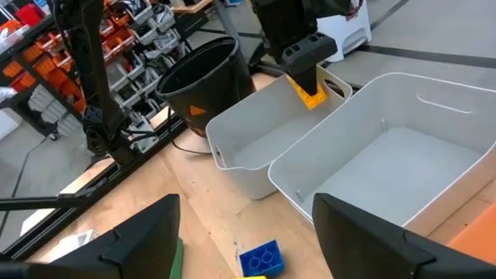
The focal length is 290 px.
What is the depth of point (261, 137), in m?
0.499
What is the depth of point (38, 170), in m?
3.587
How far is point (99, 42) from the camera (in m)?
0.475
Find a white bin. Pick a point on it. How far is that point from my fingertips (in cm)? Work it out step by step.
Where the fingertips would meet: pixel (245, 205), depth ≈ 10.9 cm
White bin: pixel (401, 154), depth ≈ 34.3 cm
Forward = object depth - fingertip depth = 34.3 - 10.9 = 23.4 cm
Right of the fingertips ≈ 21.0 cm
Down from the fingertips ≈ -2.1 cm
Total distance = sqrt(forward^2 + right^2 + down^2) = sqrt(23.4^2 + 21.0^2 + (-2.1)^2) = 31.5 cm
